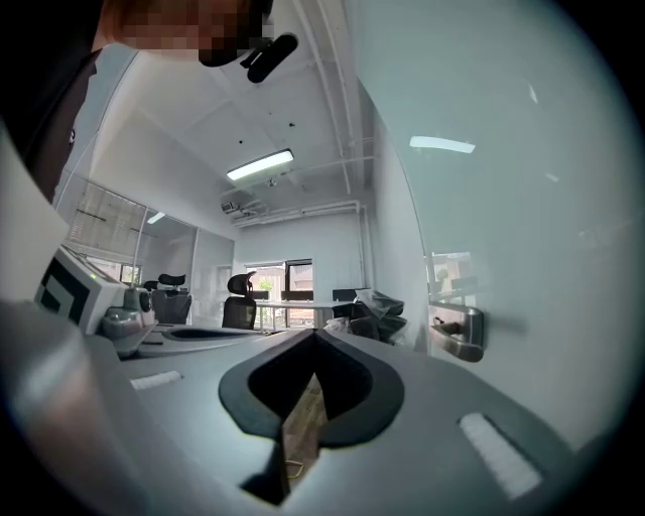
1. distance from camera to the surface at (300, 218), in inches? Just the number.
162
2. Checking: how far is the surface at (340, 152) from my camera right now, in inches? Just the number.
111
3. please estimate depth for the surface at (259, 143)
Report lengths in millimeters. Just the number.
2556
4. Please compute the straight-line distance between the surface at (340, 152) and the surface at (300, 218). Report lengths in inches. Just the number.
77
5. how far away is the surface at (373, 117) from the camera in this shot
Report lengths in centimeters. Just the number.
190
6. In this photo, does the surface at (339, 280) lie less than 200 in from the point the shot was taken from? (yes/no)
yes
